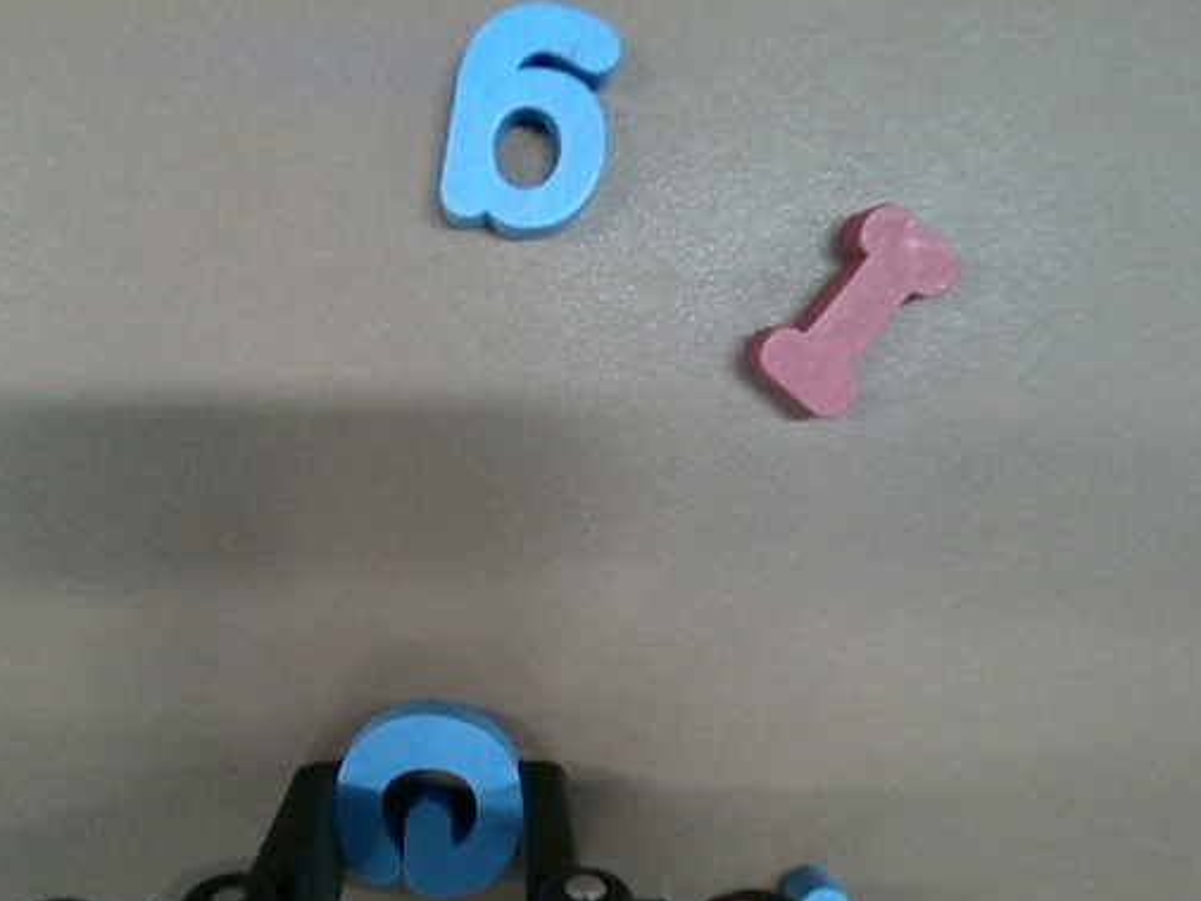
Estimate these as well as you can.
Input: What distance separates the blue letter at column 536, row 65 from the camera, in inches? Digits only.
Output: 5.5
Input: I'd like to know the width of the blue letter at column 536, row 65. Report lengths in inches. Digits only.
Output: 0.9
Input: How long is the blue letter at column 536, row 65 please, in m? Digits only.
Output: 0.034
